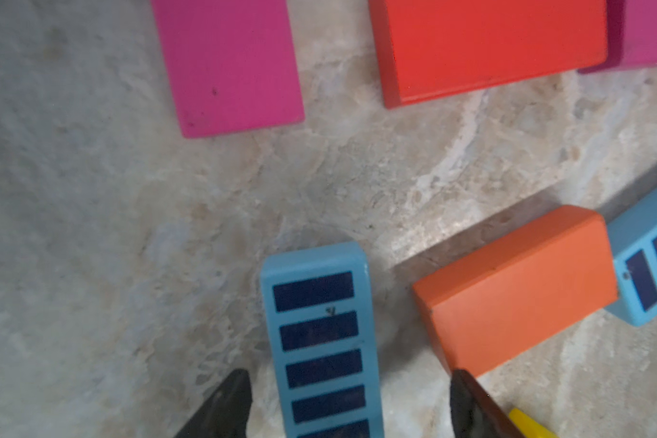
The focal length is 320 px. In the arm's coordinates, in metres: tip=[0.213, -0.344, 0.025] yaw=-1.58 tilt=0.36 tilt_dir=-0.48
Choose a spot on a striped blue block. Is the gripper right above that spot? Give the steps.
Striped blue block: at (321, 350)
Going straight down, the gripper lands at: (351, 382)
Offset right in the image ~ -0.009 m
Offset up in the image ~ 0.012 m
Image right, in the arm's axes = (cos(yaw), sin(yaw)) = (cos(-1.58), sin(-1.58)) = (-0.009, -1.000)
Image up, in the arm's axes = (-sin(yaw), cos(yaw)) = (1.000, -0.009)
Move = offset right * image right + offset up * image up = -0.009 * (-0.009, -1.000) + 0.012 * (1.000, -0.009) = (0.012, 0.009) m
Goal = tip + move = (0.213, -0.344) + (0.012, 0.009) = (0.225, -0.335) m
Length of the move = sqrt(0.012**2 + 0.009**2) = 0.015 m
Lined up (within 0.02 m)? 0.015 < 0.02, so yes
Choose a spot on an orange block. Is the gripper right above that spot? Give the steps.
Orange block: at (516, 290)
Going straight down, the gripper lands at: (351, 382)
Offset right in the image ~ 0.050 m
Offset up in the image ~ 0.023 m
Image right, in the arm's axes = (cos(yaw), sin(yaw)) = (cos(-1.58), sin(-1.58)) = (-0.009, -1.000)
Image up, in the arm's axes = (-sin(yaw), cos(yaw)) = (1.000, -0.009)
Move = offset right * image right + offset up * image up = 0.050 * (-0.009, -1.000) + 0.023 * (1.000, -0.009) = (0.023, -0.050) m
Goal = tip + move = (0.213, -0.344) + (0.023, -0.050) = (0.236, -0.394) m
Length of the move = sqrt(0.023**2 + (-0.050)**2) = 0.055 m
Lined up (within 0.02 m)? 0.055 >= 0.02, so no
